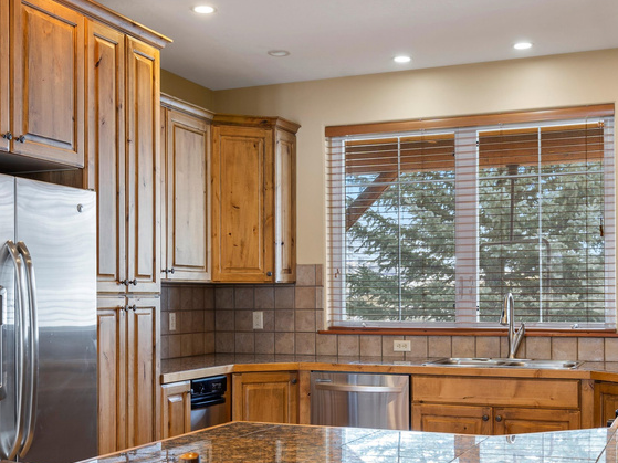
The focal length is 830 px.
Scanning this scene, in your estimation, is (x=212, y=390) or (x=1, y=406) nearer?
(x=1, y=406)

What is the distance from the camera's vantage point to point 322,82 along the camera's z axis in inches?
212

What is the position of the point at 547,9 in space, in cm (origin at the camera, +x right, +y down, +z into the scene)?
(114, -106, 409)

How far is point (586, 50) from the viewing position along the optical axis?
4.76 meters

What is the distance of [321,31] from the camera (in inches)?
174

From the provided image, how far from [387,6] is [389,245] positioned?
1628mm

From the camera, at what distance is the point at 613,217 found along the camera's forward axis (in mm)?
4656

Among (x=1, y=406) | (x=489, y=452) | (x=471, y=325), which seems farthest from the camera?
(x=471, y=325)

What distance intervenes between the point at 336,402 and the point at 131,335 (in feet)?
4.35

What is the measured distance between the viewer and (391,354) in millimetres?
5048

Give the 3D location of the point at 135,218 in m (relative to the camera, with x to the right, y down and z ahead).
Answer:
(-0.81, -0.06, 3.90)

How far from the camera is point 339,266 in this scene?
5299 mm

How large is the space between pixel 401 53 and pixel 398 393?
1.91 meters

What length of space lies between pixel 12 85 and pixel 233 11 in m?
1.33

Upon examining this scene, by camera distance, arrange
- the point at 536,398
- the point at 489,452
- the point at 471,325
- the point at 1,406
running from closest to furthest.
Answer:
the point at 489,452 < the point at 1,406 < the point at 536,398 < the point at 471,325

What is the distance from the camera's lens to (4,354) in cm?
289

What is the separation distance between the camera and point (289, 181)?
5332 mm

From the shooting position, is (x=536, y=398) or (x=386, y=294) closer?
(x=536, y=398)

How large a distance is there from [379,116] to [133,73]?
1818mm

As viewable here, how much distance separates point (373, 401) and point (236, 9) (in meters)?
2.13

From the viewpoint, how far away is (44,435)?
121 inches

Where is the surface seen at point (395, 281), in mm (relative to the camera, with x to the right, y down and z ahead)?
(534, 311, 5154)

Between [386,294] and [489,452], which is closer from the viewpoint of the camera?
[489,452]
